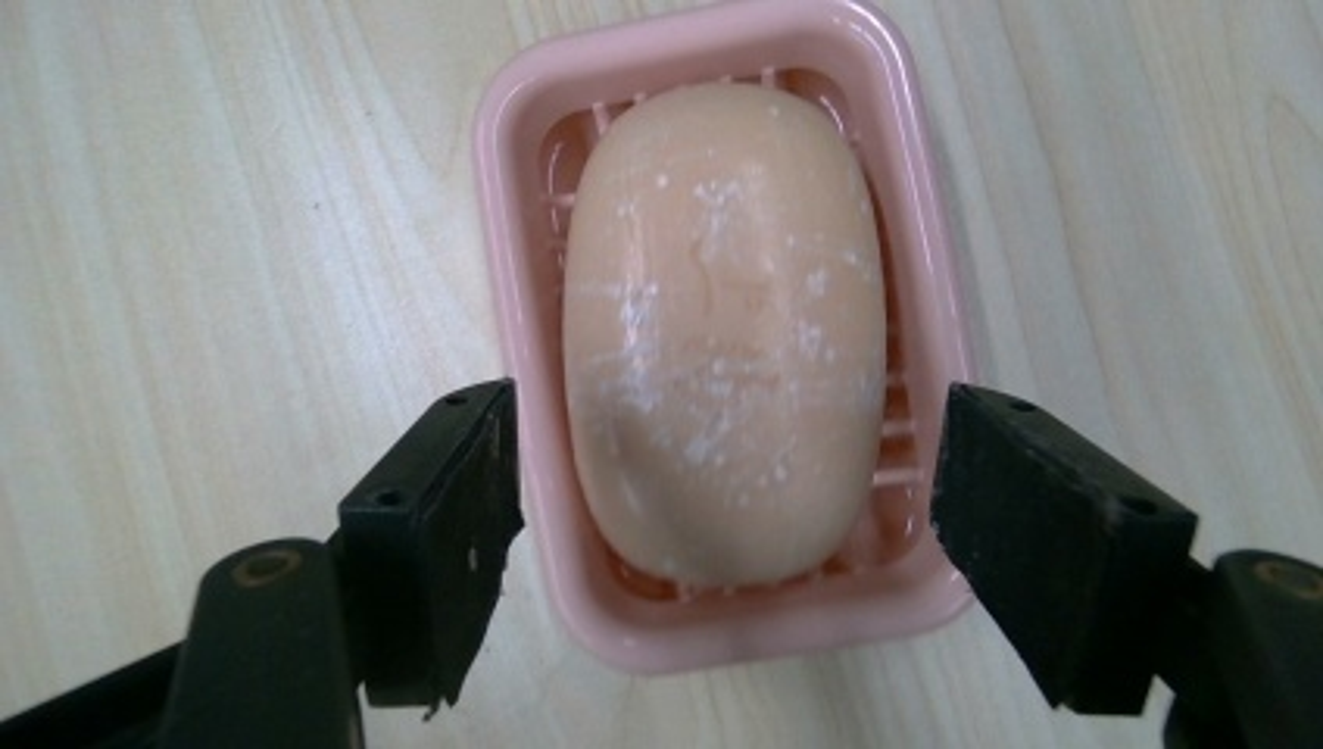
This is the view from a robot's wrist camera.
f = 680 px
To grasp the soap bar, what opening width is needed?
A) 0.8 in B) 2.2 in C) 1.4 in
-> B
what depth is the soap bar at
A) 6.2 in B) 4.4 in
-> B
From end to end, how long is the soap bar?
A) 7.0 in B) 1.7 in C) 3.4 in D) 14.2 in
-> C
